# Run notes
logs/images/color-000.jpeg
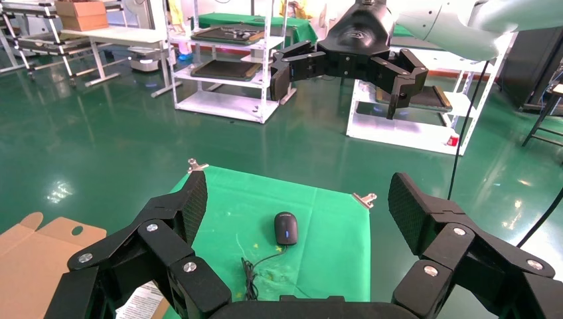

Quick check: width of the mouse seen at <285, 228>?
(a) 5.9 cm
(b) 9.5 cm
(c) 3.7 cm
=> a
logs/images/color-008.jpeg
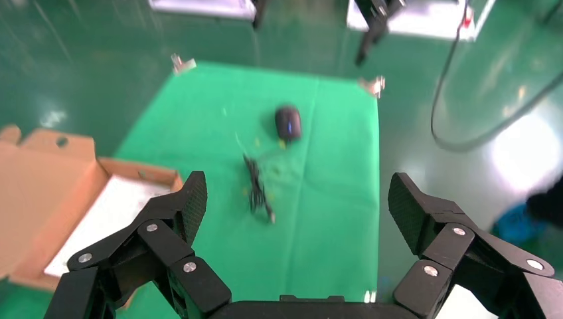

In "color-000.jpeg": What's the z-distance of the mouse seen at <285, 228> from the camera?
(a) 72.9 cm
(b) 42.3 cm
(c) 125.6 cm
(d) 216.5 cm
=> a
